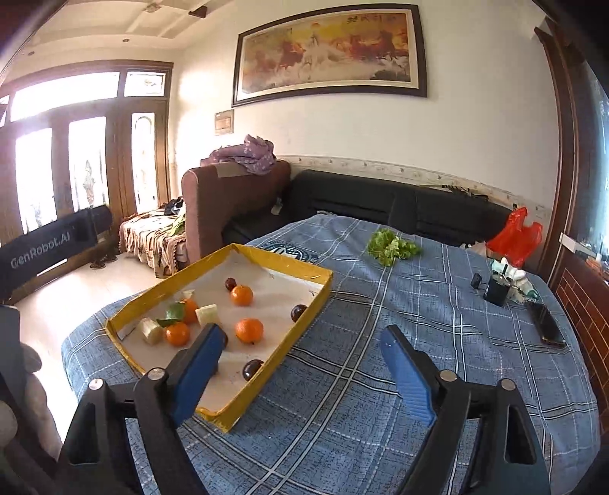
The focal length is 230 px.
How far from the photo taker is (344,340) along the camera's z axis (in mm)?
314

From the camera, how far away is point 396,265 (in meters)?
0.53

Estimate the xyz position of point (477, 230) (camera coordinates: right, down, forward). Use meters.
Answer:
(1.177, -0.213, 1.220)

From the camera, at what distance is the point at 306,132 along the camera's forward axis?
1.83 meters

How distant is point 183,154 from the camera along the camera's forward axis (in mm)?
2690

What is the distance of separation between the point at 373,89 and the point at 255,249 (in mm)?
1732

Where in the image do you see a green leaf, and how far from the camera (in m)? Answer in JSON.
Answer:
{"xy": [173, 313], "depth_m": 0.278}

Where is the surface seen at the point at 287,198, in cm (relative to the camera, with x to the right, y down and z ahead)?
(-10.5, -52.0, 184.9)

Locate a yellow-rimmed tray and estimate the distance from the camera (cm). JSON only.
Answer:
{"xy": [286, 262], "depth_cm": 44.9}

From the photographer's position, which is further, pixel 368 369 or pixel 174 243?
pixel 174 243

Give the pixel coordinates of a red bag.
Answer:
(515, 236)

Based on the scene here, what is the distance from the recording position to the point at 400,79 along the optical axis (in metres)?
1.24

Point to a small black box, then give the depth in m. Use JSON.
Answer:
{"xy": [499, 291], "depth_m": 0.362}

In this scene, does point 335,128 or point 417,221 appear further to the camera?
point 335,128

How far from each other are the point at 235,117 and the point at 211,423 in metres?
2.65

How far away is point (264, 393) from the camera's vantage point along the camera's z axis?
0.755ft

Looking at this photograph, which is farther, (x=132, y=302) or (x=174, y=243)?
(x=174, y=243)

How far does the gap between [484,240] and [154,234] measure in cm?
255.4

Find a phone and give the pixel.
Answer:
[546, 324]

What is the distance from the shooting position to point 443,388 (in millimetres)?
62

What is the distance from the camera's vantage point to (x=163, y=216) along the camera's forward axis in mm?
2158

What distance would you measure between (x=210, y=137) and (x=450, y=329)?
9.622 ft
